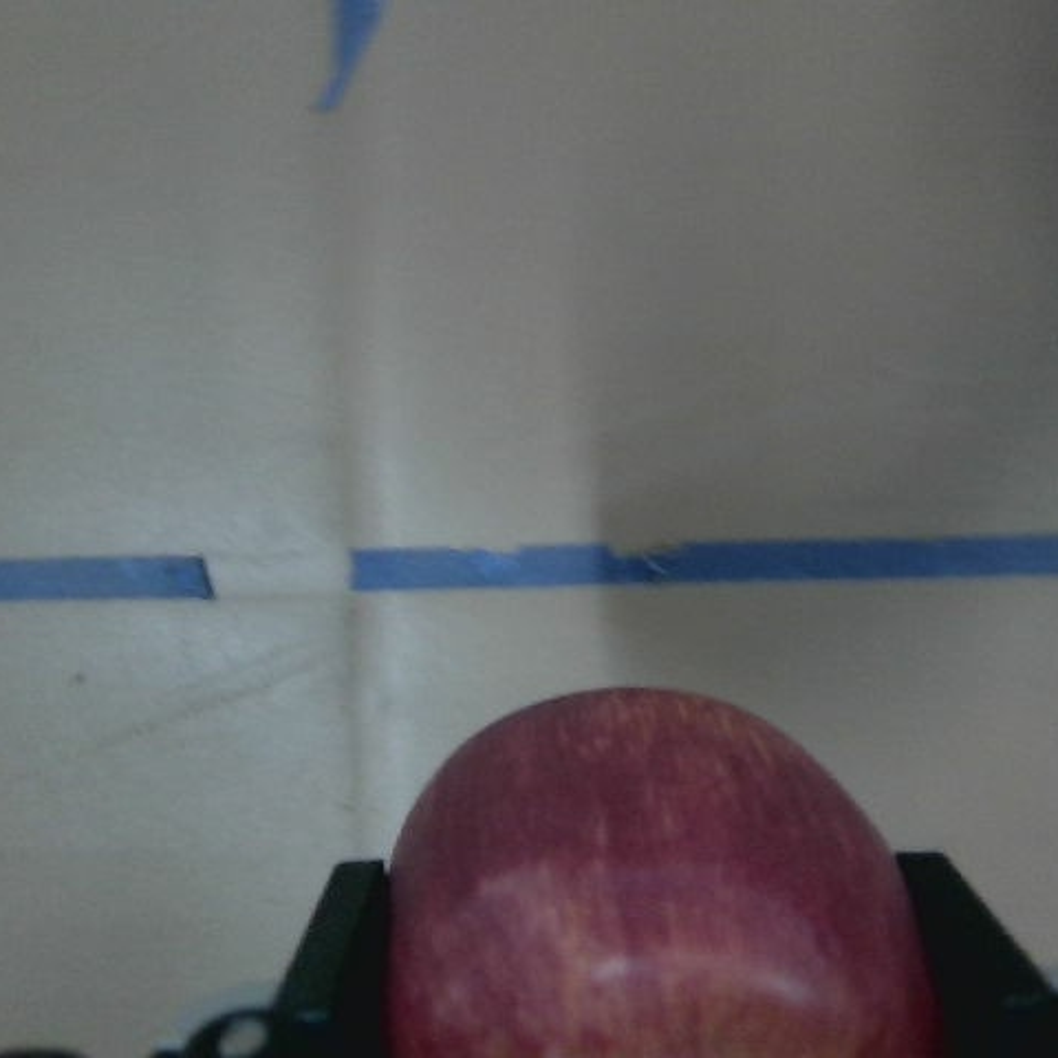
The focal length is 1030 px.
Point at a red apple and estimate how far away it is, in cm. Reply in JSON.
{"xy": [635, 876], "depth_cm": 12.2}
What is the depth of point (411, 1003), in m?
0.12
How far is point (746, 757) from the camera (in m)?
0.14
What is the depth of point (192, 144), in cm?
21.7
